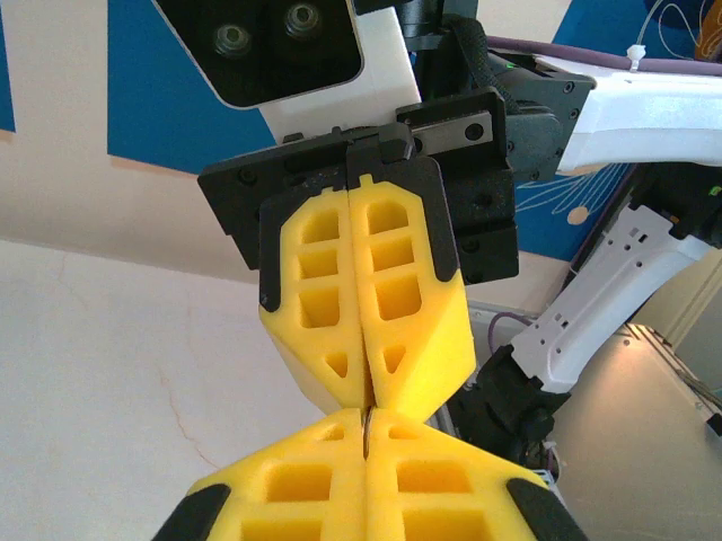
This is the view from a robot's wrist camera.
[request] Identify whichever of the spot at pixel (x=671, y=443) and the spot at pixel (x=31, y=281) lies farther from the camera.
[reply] The spot at pixel (x=671, y=443)
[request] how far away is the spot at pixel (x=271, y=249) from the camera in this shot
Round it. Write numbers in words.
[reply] Five inches
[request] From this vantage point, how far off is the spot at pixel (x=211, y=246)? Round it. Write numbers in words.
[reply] Twenty-eight inches
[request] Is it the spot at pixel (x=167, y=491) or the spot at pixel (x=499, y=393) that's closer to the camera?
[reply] The spot at pixel (x=167, y=491)
